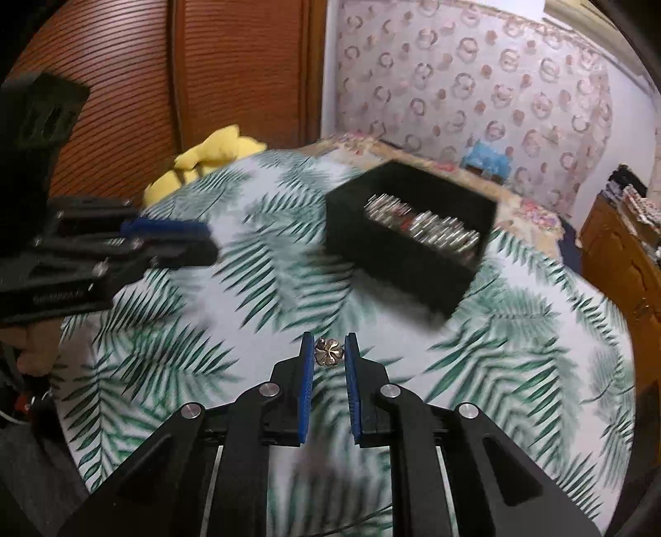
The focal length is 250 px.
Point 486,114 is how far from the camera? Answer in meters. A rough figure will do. I'd say 1.33 m.
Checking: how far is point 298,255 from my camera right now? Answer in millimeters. About 228 mm from the camera.
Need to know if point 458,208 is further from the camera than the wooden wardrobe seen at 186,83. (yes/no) No
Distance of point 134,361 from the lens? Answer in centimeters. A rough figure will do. Approximately 15 cm.
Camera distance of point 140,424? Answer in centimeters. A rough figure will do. Looks like 12 cm.
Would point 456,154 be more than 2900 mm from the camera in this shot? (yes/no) No
